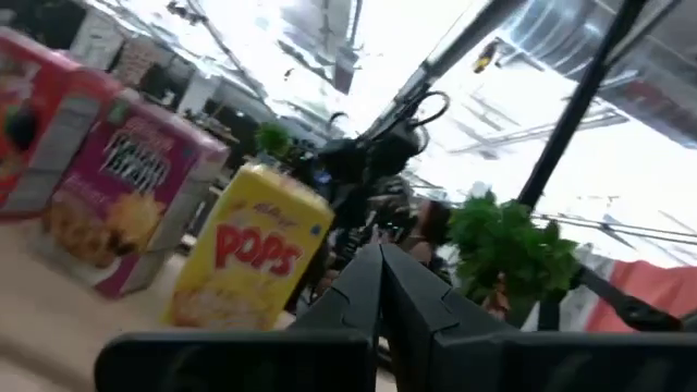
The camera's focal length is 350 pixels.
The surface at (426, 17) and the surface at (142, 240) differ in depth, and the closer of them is the surface at (142, 240).
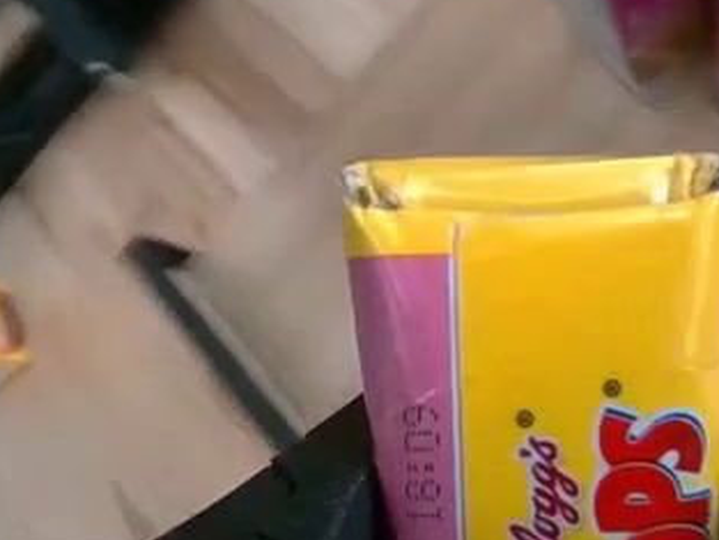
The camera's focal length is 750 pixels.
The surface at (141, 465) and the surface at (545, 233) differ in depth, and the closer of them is the surface at (545, 233).
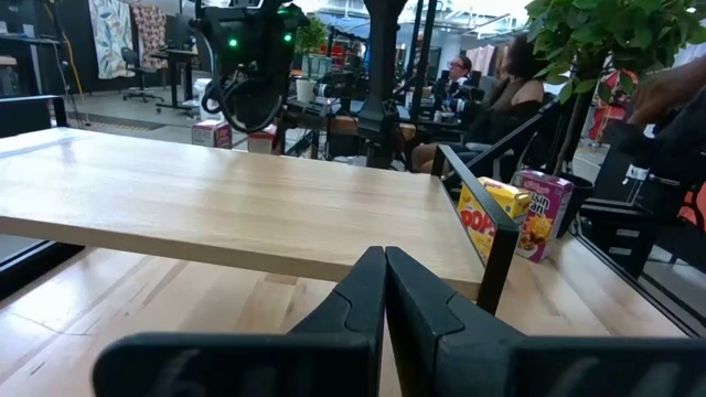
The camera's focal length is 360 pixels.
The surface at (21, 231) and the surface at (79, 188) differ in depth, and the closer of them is the surface at (21, 231).
